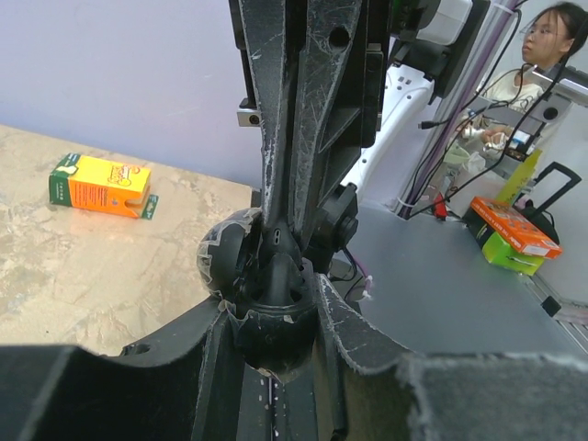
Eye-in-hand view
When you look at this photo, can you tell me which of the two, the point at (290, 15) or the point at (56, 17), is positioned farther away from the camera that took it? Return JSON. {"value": "point at (56, 17)"}
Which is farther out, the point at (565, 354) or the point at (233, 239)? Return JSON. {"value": "point at (565, 354)"}
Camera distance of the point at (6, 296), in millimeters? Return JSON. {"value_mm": 354}
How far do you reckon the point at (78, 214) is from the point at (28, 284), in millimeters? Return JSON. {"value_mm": 137}
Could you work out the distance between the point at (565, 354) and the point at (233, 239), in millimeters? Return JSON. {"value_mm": 654}
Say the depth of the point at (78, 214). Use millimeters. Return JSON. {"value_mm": 486}
